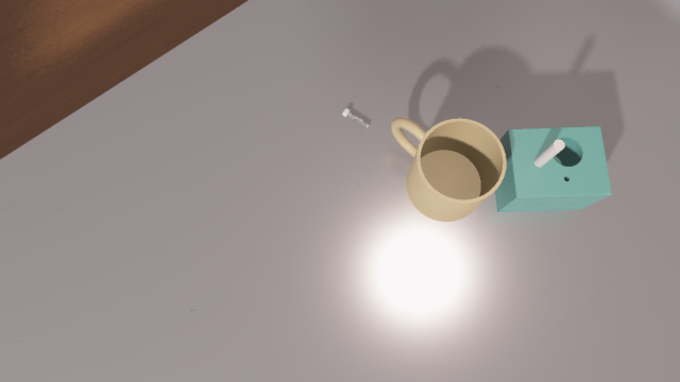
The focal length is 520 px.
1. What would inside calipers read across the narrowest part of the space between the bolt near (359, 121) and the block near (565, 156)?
130 mm
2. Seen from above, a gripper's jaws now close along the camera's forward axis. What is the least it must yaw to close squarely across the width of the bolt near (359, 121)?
35 deg
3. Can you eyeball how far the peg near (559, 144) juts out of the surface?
47 mm
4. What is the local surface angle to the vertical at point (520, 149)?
90 deg
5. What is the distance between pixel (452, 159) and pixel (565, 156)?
110 mm
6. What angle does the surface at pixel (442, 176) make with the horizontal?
0 deg
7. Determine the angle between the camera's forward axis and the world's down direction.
15 deg
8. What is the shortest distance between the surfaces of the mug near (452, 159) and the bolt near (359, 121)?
37 mm
